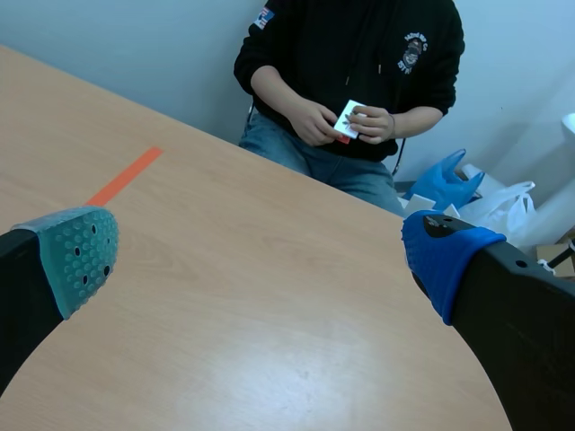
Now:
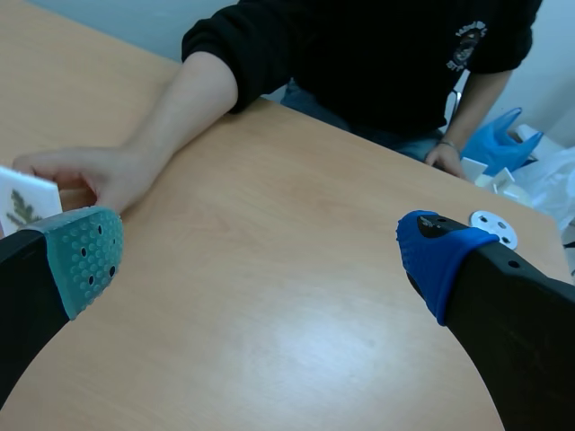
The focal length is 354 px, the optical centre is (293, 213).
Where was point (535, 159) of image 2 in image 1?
[480, 196]
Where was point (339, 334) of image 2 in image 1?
[274, 367]
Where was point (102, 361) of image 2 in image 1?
[25, 402]
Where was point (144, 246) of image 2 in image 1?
hidden
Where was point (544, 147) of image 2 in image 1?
[487, 185]
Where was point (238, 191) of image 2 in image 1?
[183, 227]
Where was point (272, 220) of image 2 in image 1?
[215, 255]
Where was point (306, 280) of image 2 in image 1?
[245, 314]
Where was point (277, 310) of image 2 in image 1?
[214, 344]
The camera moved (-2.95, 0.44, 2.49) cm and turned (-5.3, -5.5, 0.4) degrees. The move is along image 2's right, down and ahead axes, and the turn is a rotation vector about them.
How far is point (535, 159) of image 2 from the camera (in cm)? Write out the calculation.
Match in image 1: (480, 196)
Lens distortion: small
With the camera's turn undone = (480, 196) rotated by (5.3, 5.5, -0.4) degrees = (528, 159)
Disparity in x = 528 − 535 = -7 px, too small to triangulate
Depth ≈ 170.1 cm
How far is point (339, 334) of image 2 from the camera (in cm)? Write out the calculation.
Match in image 1: (274, 367)
Lens distortion: small
With the camera's turn undone = (274, 367) rotated by (5.3, 5.5, -0.4) degrees = (309, 329)
Disparity in x = 309 − 339 = -30 px
Pixels from centre = 309 − 293 = 16 px
Depth = (focal length × move right − pixels from centre × move ahead) / disparity = (354 × (-2.95) − 16 × 2.49) / (-30) = (-1044.3 − 39.84) / (-30) = -1084.14 / (-30) = 36.1 cm
